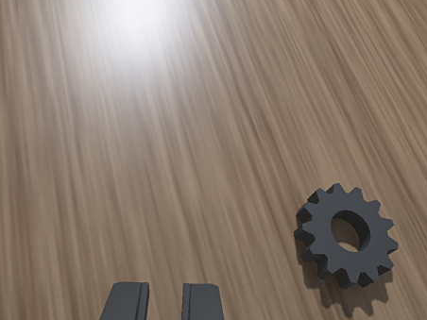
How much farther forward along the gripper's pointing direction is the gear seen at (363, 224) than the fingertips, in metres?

Around 0.050 m to go.

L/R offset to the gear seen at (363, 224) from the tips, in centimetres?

It comes to 6.7 cm to the right.

